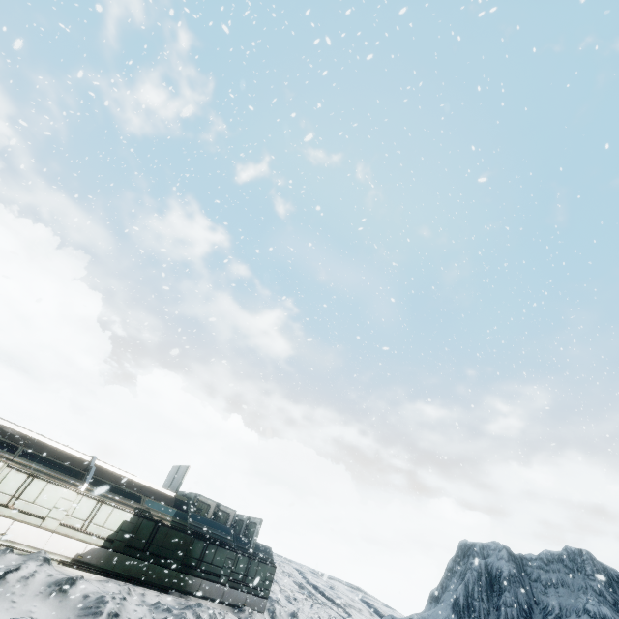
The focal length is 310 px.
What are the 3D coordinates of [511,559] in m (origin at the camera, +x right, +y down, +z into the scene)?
(18.49, 22.92, 28.38)

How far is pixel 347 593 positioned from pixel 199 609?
4359 cm

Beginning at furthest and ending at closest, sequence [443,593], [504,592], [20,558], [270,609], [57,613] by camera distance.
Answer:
[443,593] > [504,592] > [270,609] > [20,558] > [57,613]

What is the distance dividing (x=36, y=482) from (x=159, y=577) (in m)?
8.64

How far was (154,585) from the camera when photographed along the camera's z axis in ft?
57.0

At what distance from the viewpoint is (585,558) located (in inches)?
1065

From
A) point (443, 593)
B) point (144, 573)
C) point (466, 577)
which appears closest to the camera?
point (144, 573)

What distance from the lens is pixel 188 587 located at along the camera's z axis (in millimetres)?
18391

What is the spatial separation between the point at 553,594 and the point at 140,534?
106 feet

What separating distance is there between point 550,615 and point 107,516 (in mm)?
32341

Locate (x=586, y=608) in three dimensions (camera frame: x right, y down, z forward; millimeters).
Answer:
(18676, 20175, 20859)

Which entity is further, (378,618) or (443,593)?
(378,618)

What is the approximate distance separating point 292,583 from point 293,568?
12215mm

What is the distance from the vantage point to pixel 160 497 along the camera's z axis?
21000mm

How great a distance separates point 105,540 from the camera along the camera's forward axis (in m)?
16.7

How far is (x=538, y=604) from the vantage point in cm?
2484

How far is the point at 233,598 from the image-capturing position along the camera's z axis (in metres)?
19.8

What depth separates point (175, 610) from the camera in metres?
14.7

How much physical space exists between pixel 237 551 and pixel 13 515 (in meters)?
12.9

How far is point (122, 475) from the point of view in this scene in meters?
20.4

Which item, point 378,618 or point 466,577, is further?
point 378,618

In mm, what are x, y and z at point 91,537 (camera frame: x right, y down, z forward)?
(-11495, 12005, 16312)

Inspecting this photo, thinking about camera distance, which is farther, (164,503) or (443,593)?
(443,593)
